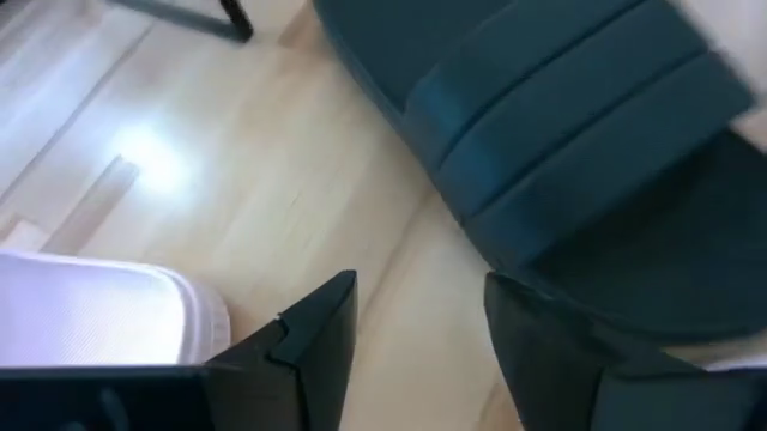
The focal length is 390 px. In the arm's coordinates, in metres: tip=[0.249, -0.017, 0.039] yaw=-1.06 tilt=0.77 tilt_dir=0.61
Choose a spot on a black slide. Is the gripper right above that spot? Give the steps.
Black slide: at (575, 156)
Spot straight below the gripper: (424, 313)
Gap right in the image ~ 0.048 m
Gap up in the image ~ 0.038 m
Image right, in the arm's axes = (cos(yaw), sin(yaw)) = (cos(-1.06), sin(-1.06)) = (0.489, -0.872)
Image up, in the arm's axes = (-sin(yaw), cos(yaw)) = (0.872, 0.489)
Move = gap right * image right + gap up * image up = 0.048 * (0.489, -0.872) + 0.038 * (0.872, 0.489) = (0.057, -0.023) m
Goal = tip + move = (0.249, -0.017) + (0.057, -0.023) = (0.306, -0.040) m
Distance to move = sqrt(0.057**2 + (-0.023)**2) = 0.061 m
Lined up (within 0.02 m)? 0.061 >= 0.02, so no
